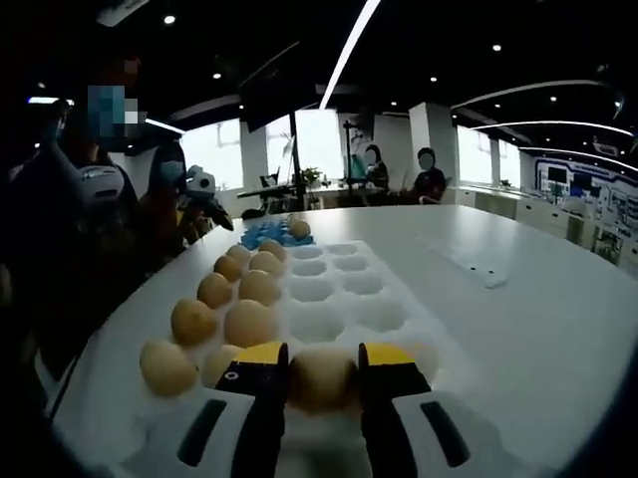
Operator: What depth does the camera see the point at (365,210) at? Answer in metres. Round it. Digits only.
Robot: 0.8
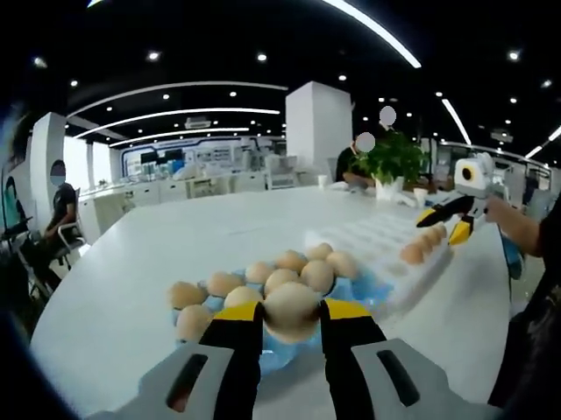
Operator: What depth does the camera see the point at (211,217) at? Answer in metres. Round it. Digits only.
Robot: 0.6
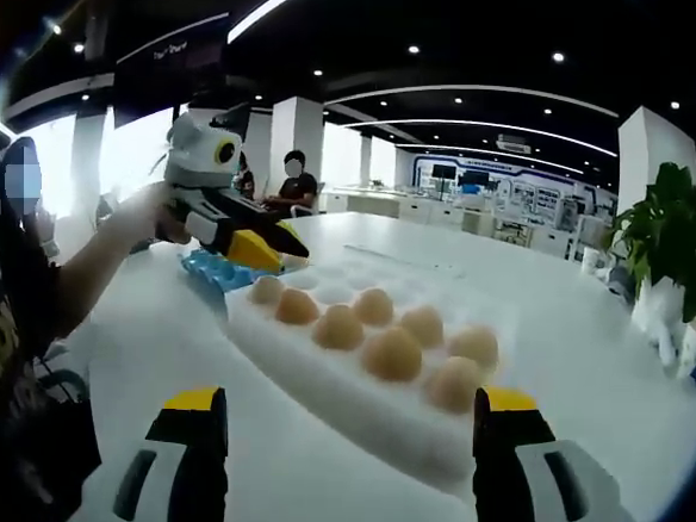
Operator: What depth does the camera see the point at (433,151) at? Answer in metres. Round it. Digits only.
Robot: 6.1
